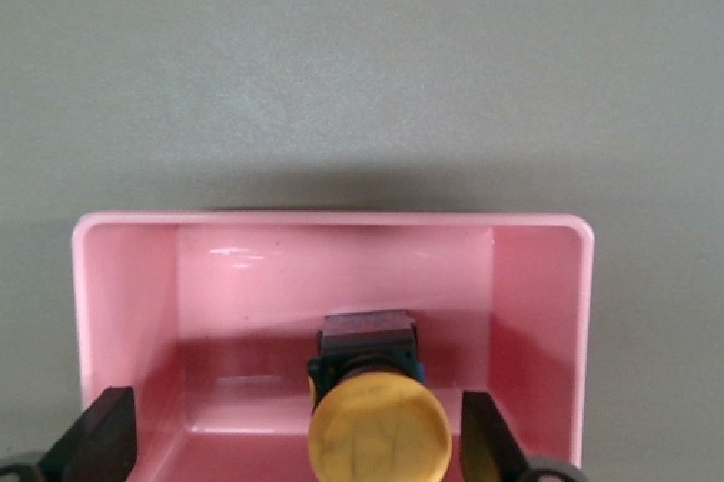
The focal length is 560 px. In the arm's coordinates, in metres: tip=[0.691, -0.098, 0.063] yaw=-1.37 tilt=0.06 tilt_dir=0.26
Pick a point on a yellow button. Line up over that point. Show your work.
Yellow button: pixel (379, 436)
Where the gripper would land: (305, 389)
Error right in the picture ≈ 0.021 m
Error up in the picture ≈ -0.001 m
Picture right, in the arm's axes = (cos(yaw), sin(yaw)) = (cos(-1.37), sin(-1.37)) = (0.199, -0.980)
Picture up, in the arm's axes = (-sin(yaw), cos(yaw)) = (0.980, 0.199)
Move = error right × picture right + error up × picture up = 0.021 × (0.199, -0.980) + (-0.001) × (0.980, 0.199) = (0.003, -0.021) m
Goal = tip + move = (0.691, -0.098) + (0.003, -0.021) = (0.694, -0.119) m
Distance to move = √(0.003² + (-0.021)²) = 0.021 m
Lined up before the move (within 0.02 m)? 0.021 ≥ 0.02, so no
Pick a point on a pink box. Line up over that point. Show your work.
Pink box: pixel (201, 305)
Where the gripper would land: (305, 389)
Error right in the picture ≈ -0.046 m
Error up in the picture ≈ 0.014 m
Picture right, in the arm's axes = (cos(yaw), sin(yaw)) = (cos(-1.37), sin(-1.37)) = (0.199, -0.980)
Picture up, in the arm's axes = (-sin(yaw), cos(yaw)) = (0.980, 0.199)
Move = error right × picture right + error up × picture up = -0.046 × (0.199, -0.980) + 0.014 × (0.980, 0.199) = (0.005, 0.048) m
Goal = tip + move = (0.691, -0.098) + (0.005, 0.048) = (0.696, -0.050) m
Distance to move = √(0.005² + 0.048²) = 0.048 m
Lined up before the move (within 0.02 m)? 0.048 ≥ 0.02, so no
